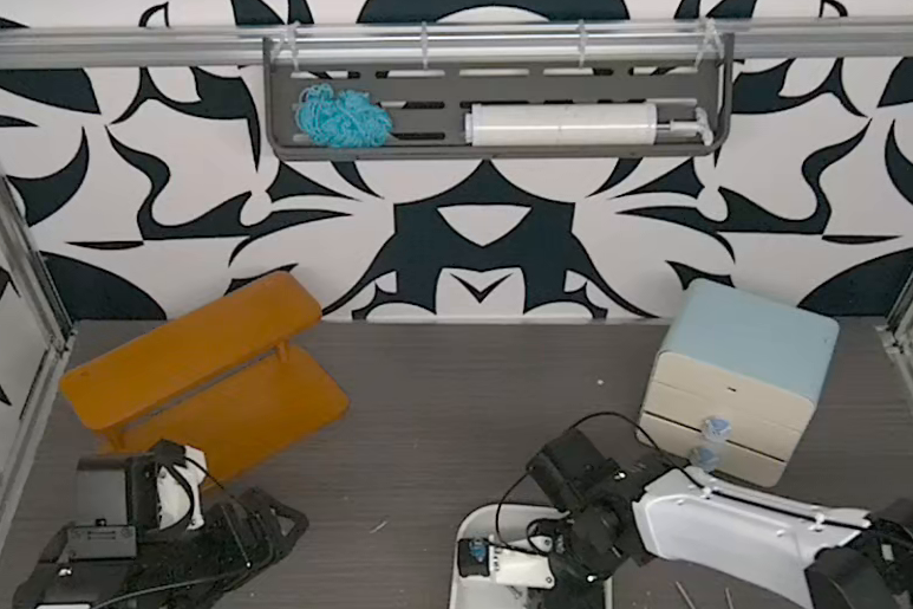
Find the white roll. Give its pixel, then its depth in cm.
(488, 124), 91.6 cm
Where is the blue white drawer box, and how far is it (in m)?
(735, 384), 0.968 m
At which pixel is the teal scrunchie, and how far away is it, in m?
(345, 118), 0.919 m
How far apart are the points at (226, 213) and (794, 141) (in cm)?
68.7
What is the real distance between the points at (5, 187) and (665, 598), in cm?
90.6
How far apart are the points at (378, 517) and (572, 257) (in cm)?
43.4
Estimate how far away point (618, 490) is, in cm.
71.6
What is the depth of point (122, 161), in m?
1.065
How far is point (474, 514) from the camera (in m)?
0.952
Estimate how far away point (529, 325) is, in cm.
124.3
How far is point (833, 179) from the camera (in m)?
1.098
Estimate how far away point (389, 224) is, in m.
1.141
